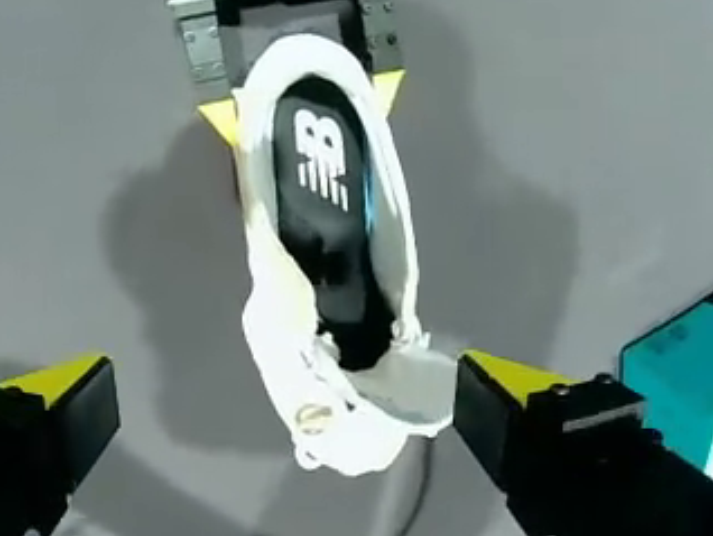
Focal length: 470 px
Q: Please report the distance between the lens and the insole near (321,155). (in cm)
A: 27.2 centimeters.
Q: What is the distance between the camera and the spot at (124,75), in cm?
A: 27.4 centimeters.
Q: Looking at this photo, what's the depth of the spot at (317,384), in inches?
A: 10.8 inches.
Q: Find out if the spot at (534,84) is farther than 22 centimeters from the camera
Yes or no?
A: Yes.
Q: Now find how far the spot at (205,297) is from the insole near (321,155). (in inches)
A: 5.2 inches.
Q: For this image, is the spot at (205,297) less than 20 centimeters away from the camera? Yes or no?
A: No.
